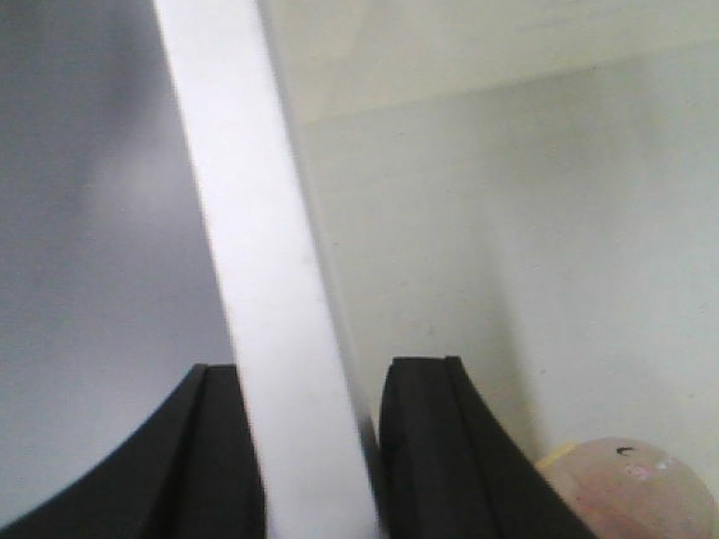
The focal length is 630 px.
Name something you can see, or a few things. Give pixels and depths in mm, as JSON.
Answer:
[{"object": "pinkish-brown ball", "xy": [628, 508], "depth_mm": 245}]

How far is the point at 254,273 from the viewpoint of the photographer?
3.39 inches

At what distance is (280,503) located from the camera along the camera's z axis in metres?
0.083

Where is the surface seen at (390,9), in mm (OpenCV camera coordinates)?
(10, -87, 209)

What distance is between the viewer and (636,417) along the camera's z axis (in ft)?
1.043

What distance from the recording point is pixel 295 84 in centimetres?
26.2

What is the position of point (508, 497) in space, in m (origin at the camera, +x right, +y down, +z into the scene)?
(0.018, 0.027, 0.079)

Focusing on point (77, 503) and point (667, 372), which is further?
point (667, 372)

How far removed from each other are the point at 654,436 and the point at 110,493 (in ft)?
0.984

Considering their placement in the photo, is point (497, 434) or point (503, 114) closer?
point (497, 434)

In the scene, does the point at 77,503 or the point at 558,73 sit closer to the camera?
the point at 77,503

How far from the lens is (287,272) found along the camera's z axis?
0.086 metres

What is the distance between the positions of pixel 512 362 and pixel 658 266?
0.300 feet

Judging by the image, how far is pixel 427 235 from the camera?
1.049 feet

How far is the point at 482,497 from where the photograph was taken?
3.07 inches

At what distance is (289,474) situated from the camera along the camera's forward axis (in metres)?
0.083

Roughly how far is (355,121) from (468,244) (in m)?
0.085

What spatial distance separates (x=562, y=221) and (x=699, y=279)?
0.074 meters
